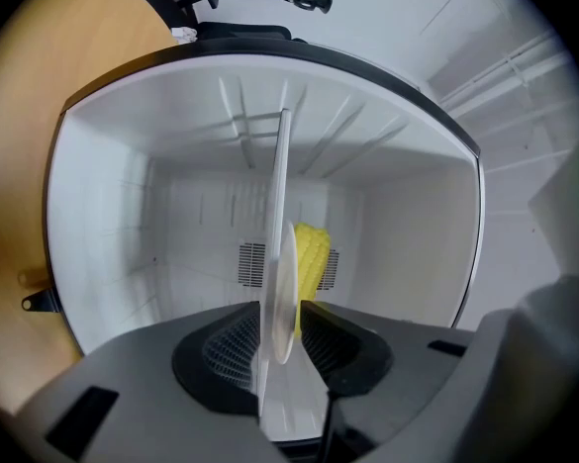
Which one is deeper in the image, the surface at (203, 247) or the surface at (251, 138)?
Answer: The surface at (203, 247) is the more distant one.
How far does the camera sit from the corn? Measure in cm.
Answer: The corn sits about 12.2 cm away.
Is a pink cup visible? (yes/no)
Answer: No
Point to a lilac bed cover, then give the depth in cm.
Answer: I'd need a view that shows the lilac bed cover, and this one doesn't.
